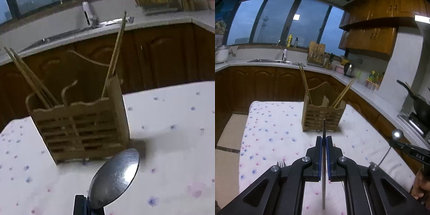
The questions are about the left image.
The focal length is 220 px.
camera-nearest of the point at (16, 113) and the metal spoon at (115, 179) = the metal spoon at (115, 179)
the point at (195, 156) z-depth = 13 inches
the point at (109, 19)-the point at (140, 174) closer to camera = the point at (140, 174)
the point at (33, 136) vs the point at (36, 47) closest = the point at (33, 136)
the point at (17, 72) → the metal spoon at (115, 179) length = 59 inches
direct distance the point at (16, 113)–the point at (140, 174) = 58 inches
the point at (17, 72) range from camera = 56 inches
